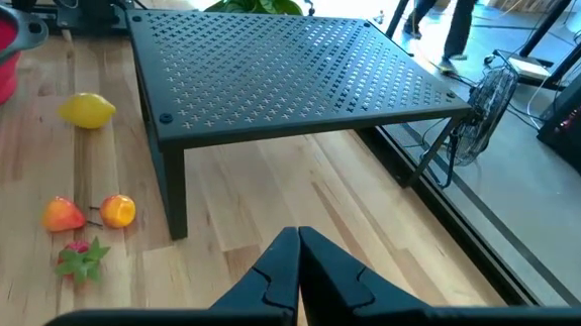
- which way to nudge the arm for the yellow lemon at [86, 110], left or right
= left
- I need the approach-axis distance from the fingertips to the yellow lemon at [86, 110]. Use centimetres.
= 30.1
